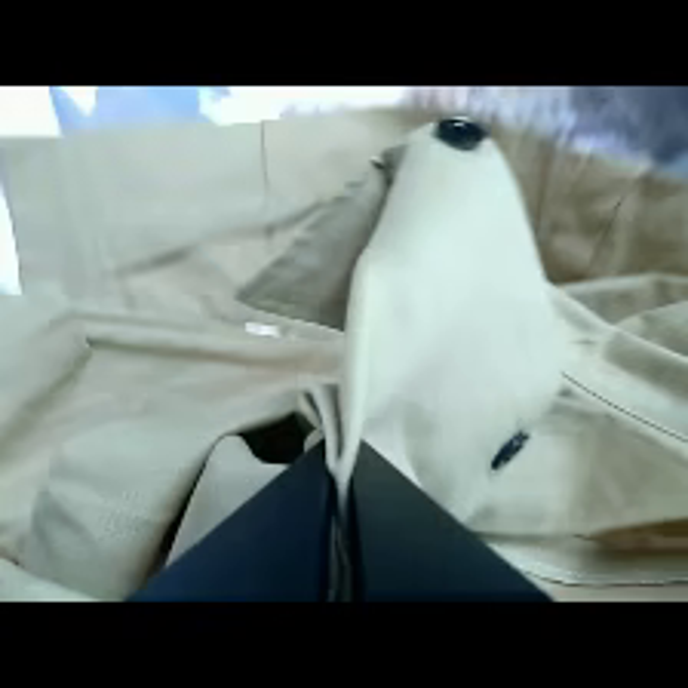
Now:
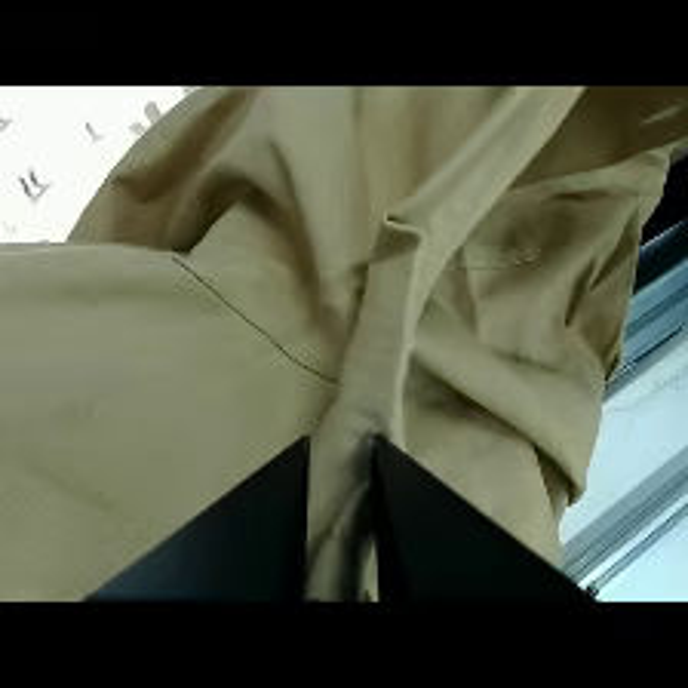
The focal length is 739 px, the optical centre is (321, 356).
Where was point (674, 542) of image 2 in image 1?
out of view
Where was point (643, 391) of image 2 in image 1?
out of view
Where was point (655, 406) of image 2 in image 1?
out of view
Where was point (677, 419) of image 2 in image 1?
out of view
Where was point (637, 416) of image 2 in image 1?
out of view
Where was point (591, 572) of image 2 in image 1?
out of view
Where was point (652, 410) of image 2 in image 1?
out of view
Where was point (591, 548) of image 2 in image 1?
out of view
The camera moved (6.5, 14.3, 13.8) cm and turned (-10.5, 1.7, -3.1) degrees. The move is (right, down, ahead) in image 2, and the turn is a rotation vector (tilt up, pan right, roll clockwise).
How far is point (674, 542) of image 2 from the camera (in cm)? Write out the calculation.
Match in image 1: out of view, so can't triangulate
Depth by eye ≈ 46.5 cm
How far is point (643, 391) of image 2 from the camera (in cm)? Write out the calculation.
Match in image 1: out of view, so can't triangulate
Depth by eye ≈ 45.3 cm
